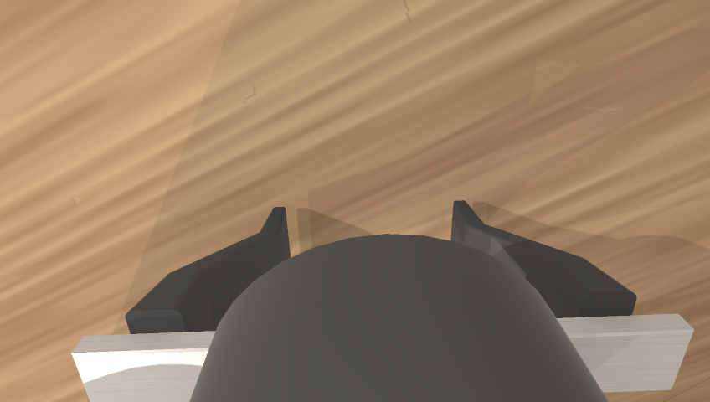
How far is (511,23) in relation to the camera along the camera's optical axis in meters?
0.129

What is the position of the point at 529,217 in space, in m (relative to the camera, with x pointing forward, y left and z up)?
(0.156, -0.060, -0.006)

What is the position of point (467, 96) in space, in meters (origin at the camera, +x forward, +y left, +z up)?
(0.138, -0.034, 0.031)

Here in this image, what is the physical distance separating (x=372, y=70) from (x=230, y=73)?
0.135ft

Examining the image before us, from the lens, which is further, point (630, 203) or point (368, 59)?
point (630, 203)

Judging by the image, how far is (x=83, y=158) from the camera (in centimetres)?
14.2

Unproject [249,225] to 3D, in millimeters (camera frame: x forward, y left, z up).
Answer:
(154, 36, -8)

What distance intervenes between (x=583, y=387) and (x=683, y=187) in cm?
12.8

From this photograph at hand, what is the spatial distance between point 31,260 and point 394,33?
143mm

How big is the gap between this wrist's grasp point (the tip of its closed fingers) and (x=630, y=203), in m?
0.090

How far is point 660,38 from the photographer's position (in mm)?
132

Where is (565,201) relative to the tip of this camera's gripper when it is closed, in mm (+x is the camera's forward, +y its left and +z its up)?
(3, -66, 11)

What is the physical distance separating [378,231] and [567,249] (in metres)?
0.068

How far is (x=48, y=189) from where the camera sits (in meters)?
0.146

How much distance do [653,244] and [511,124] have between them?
7.3 centimetres

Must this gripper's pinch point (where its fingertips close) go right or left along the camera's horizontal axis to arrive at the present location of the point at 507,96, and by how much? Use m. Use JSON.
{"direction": "right", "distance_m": 0.041}

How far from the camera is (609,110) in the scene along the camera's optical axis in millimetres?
141

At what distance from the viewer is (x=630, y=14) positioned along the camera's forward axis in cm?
12.9

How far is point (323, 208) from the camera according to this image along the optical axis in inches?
6.00

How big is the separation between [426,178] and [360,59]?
0.143 ft

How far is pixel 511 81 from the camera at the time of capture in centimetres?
13.6

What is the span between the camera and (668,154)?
0.485 ft

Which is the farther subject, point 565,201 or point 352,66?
point 565,201
